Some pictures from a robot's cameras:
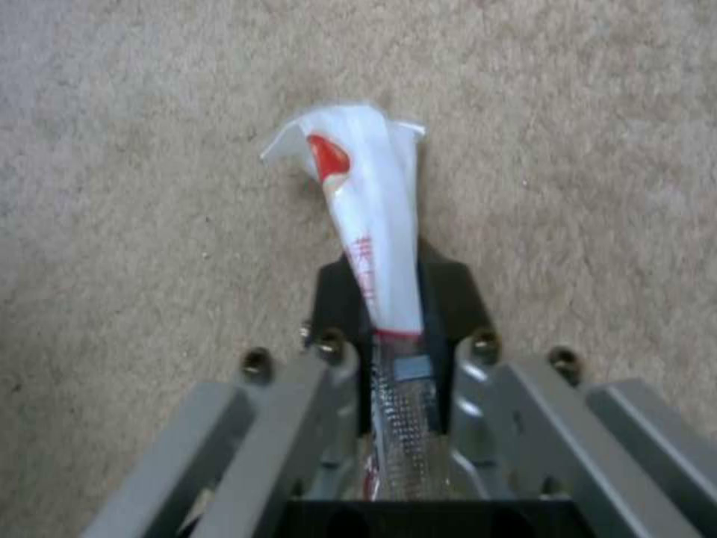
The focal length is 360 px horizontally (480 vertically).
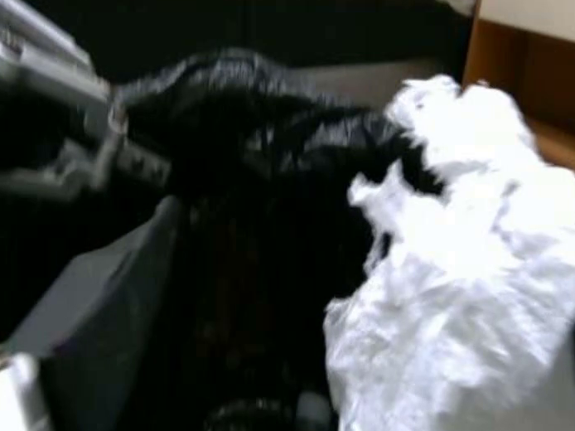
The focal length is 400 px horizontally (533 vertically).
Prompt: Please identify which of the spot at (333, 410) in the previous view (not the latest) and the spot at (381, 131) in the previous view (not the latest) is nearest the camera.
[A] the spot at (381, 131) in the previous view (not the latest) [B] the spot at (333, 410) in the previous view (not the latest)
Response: [B] the spot at (333, 410) in the previous view (not the latest)

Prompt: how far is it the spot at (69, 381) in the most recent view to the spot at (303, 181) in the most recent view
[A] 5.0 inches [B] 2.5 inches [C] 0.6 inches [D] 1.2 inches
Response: [A] 5.0 inches

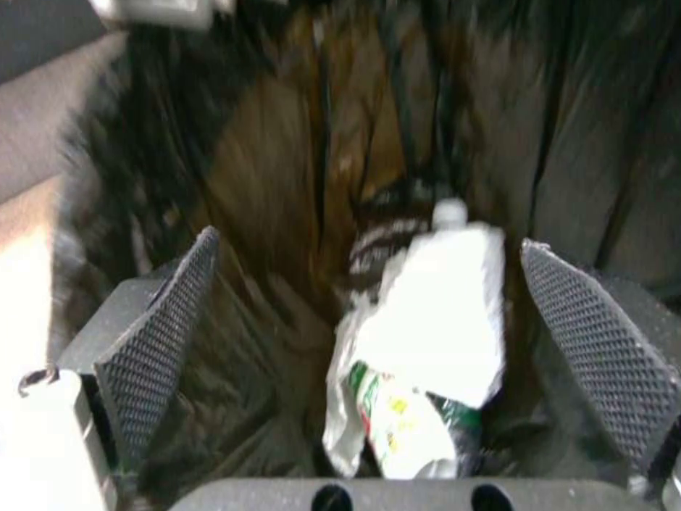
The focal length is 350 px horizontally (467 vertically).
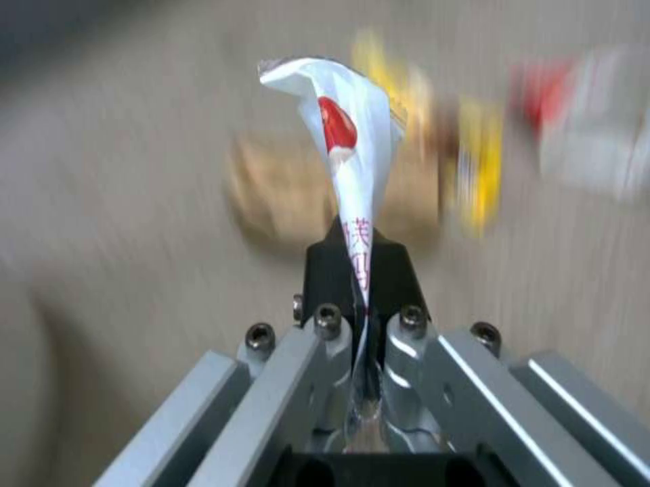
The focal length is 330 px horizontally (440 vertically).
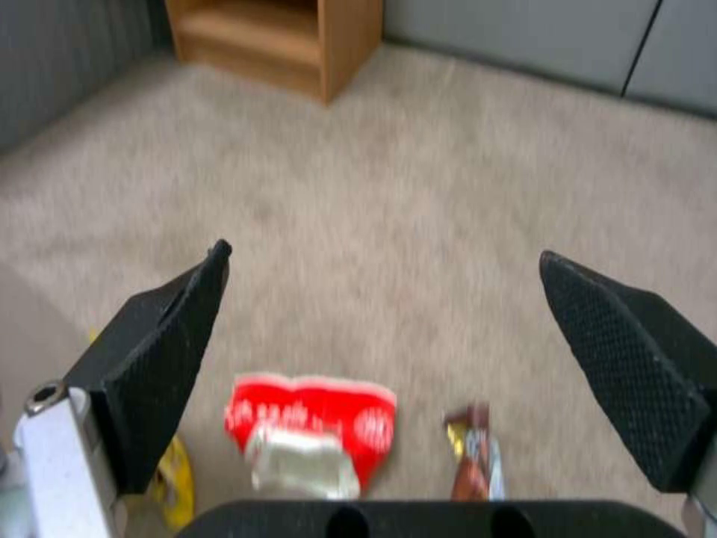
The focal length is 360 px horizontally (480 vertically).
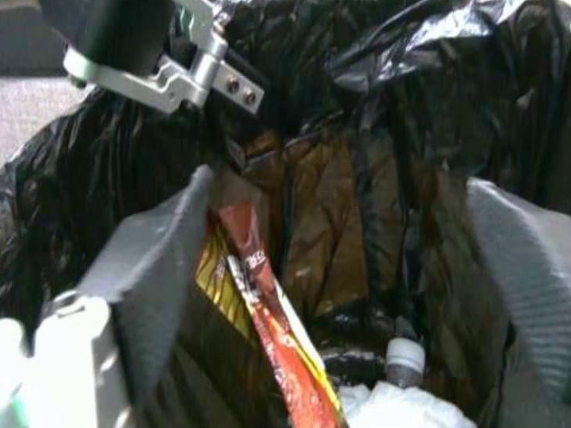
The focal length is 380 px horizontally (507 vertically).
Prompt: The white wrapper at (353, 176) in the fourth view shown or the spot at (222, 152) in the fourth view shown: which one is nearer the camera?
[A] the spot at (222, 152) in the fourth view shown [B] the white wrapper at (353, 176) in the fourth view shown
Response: [B] the white wrapper at (353, 176) in the fourth view shown

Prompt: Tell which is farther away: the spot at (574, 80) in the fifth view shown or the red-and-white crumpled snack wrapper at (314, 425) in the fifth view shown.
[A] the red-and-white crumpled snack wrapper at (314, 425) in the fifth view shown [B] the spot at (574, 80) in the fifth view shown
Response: [B] the spot at (574, 80) in the fifth view shown

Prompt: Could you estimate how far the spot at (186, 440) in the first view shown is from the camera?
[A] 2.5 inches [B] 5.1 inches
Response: [A] 2.5 inches

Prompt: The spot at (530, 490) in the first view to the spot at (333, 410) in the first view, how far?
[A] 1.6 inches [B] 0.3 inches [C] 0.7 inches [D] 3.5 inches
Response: [A] 1.6 inches

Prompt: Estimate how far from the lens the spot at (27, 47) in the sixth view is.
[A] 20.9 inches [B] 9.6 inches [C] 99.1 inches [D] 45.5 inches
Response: [A] 20.9 inches

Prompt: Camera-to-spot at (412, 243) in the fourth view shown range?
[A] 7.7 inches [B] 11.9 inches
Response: [B] 11.9 inches

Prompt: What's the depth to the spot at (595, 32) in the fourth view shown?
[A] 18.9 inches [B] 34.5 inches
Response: [A] 18.9 inches

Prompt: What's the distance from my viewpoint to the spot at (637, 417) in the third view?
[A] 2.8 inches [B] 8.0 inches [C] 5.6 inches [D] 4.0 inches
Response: [A] 2.8 inches

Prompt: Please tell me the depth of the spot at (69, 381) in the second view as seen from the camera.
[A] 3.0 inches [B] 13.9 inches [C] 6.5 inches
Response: [A] 3.0 inches

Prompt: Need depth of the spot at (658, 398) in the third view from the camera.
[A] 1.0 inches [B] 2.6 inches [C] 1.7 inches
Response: [B] 2.6 inches

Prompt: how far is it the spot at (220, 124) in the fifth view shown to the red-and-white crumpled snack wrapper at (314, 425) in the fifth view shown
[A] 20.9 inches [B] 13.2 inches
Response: [A] 20.9 inches

